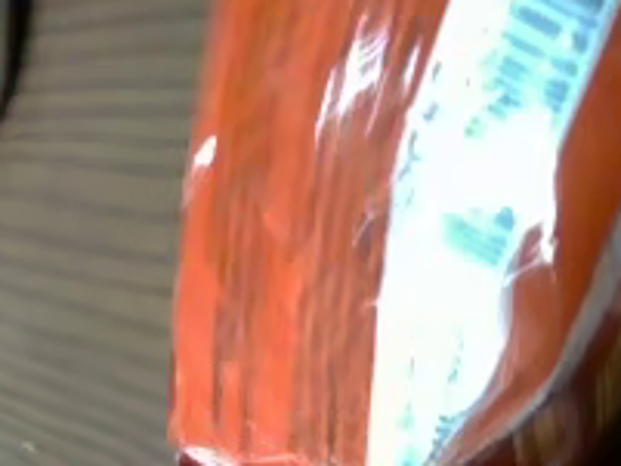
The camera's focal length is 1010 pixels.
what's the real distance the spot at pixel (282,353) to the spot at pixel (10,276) My estimate is 87 mm.
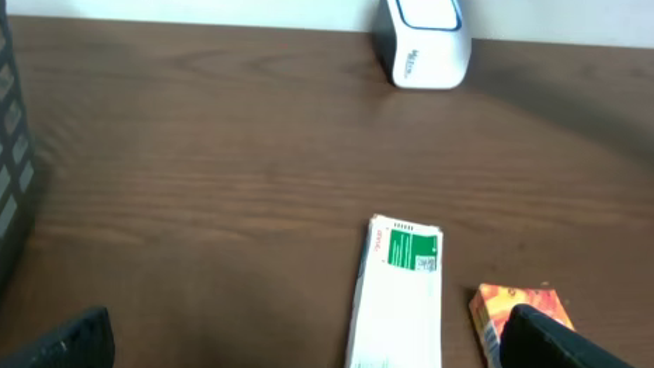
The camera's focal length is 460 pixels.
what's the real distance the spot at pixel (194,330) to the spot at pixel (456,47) My estimate is 387 mm.
